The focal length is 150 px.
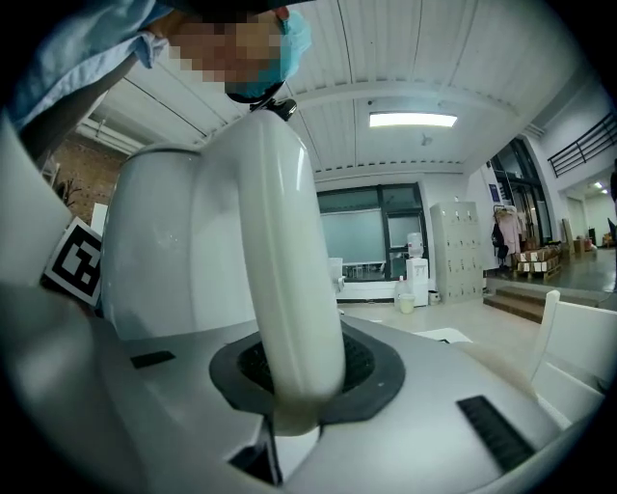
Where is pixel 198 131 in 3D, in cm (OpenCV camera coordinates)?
(-176.3, -172.2, 159.9)

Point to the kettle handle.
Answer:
[285,252]

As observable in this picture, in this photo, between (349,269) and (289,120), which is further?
(349,269)

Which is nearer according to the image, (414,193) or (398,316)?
(398,316)

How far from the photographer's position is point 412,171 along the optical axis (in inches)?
104.47

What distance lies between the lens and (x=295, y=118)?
5.571ft

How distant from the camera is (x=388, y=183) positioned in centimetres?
312.8

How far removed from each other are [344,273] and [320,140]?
274.0cm

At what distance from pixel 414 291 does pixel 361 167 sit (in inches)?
108.66

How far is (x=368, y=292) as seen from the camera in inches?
110.67

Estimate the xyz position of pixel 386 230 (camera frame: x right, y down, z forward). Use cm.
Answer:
(168.0, -26.5, 304.7)

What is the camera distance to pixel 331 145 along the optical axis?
2.31 metres

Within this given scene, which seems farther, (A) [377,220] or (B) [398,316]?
(A) [377,220]

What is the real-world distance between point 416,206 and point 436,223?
29.48 inches

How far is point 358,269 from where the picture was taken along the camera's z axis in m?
3.16

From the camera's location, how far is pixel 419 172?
2.60 m

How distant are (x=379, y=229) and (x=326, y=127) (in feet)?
7.59

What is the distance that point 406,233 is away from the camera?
2.94 m
